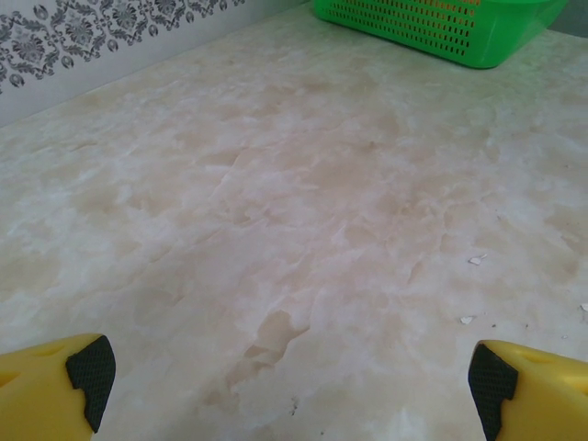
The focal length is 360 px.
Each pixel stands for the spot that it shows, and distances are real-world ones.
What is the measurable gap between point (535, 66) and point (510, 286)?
1.128 feet

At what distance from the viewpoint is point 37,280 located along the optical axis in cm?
28.1

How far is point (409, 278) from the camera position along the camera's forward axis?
0.858 ft

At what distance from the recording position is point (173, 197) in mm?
333

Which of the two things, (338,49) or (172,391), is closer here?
(172,391)

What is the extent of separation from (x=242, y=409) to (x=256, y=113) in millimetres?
311

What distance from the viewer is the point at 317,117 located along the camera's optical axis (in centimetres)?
40.3

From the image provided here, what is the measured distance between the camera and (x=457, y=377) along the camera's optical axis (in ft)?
0.706

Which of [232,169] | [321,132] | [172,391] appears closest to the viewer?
[172,391]

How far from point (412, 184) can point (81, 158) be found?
337 mm

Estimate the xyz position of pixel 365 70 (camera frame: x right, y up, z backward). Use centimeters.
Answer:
(10.0, 19.8, -46.6)

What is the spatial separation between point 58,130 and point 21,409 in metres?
0.437

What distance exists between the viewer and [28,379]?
68mm

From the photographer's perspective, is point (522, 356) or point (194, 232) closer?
point (522, 356)

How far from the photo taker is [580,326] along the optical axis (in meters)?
0.230

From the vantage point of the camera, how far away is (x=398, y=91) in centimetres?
42.8

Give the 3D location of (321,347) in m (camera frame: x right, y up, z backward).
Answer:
(0.021, -0.080, -0.233)
